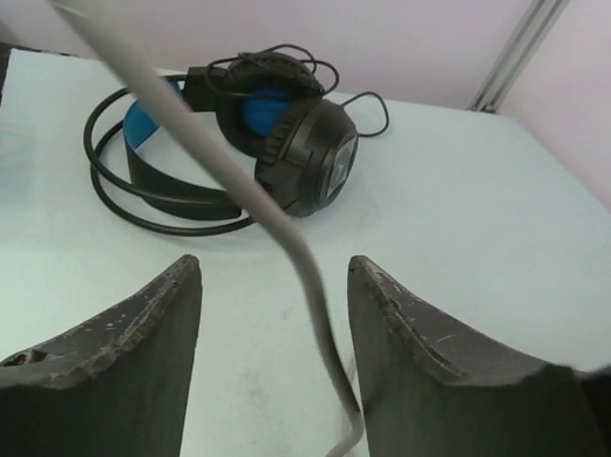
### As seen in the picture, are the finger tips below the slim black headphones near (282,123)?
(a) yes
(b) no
(a) yes

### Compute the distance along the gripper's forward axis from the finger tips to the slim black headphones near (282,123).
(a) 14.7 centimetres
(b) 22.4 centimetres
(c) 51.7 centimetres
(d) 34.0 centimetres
(b) 22.4 centimetres

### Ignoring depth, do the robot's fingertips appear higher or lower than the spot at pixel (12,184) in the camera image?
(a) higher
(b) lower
(b) lower

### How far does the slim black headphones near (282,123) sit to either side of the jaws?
0.7 centimetres to the right

